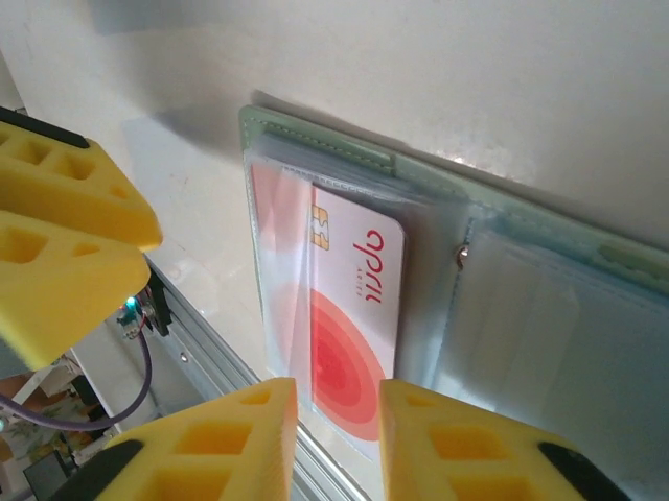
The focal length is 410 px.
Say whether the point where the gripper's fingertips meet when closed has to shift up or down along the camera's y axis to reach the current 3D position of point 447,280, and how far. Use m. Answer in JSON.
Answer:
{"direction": "up", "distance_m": 0.027}

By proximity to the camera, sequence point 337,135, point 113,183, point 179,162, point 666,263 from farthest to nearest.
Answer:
point 179,162 → point 113,183 → point 337,135 → point 666,263

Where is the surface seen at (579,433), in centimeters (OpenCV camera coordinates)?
(5.0, 3.7, 8.3)

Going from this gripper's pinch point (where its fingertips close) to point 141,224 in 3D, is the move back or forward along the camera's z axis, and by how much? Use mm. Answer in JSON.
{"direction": "forward", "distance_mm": 37}

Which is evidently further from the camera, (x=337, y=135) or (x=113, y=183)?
(x=113, y=183)

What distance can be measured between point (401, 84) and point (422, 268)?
0.132 feet

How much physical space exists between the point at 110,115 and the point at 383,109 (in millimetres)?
216

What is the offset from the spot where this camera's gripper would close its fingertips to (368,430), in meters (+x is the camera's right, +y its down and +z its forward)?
(0.010, 0.023, 0.035)

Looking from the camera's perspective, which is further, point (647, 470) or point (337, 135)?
point (337, 135)

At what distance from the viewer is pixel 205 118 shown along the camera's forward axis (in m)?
0.156

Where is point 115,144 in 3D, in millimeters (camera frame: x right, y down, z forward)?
(-140, -69, 264)

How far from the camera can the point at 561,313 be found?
0.253 ft

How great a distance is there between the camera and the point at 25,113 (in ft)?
1.619

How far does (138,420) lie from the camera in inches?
25.72

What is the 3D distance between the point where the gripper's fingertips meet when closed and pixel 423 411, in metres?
0.025

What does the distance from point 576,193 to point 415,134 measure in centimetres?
3.4

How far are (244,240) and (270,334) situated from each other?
0.043 m

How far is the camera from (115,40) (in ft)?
0.623

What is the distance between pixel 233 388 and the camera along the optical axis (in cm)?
29.5

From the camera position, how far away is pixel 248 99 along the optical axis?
12.9 centimetres

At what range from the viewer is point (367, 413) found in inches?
4.95

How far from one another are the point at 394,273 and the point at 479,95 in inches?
1.59

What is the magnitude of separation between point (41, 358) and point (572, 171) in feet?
0.436

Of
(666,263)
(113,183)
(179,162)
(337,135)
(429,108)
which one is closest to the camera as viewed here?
(666,263)

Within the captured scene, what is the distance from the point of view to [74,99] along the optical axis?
0.295 metres

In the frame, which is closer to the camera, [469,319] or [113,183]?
[469,319]

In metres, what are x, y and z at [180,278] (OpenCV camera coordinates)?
(-0.102, 0.019, 0.275)
